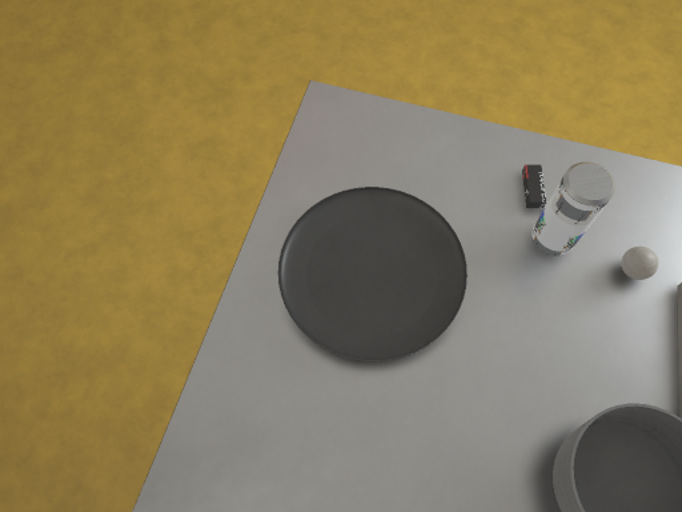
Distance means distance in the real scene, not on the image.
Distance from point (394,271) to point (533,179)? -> 216 mm.
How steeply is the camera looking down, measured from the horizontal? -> 66°.
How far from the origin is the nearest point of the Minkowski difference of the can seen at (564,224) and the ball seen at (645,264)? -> 54 mm.
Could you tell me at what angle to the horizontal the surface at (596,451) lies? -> 0°.
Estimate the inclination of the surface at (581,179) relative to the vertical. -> 90°.
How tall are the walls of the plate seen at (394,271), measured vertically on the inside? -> 16 mm.
